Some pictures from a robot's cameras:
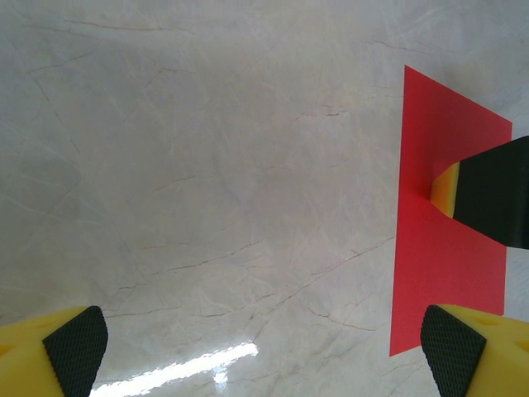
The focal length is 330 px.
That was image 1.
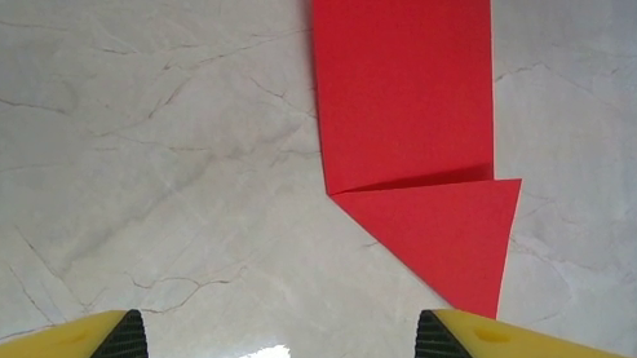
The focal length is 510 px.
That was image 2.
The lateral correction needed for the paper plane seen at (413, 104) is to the right.
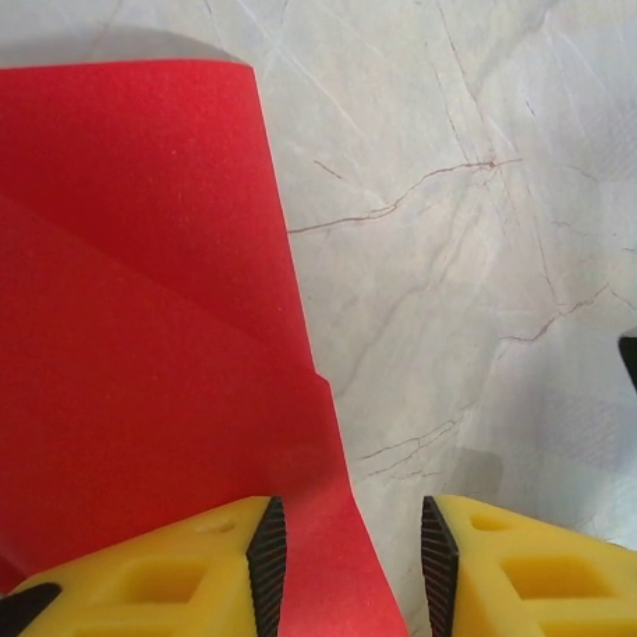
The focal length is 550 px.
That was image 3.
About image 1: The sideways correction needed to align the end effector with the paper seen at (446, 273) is 6 inches right.
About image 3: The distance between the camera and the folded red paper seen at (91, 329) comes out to 3 inches.
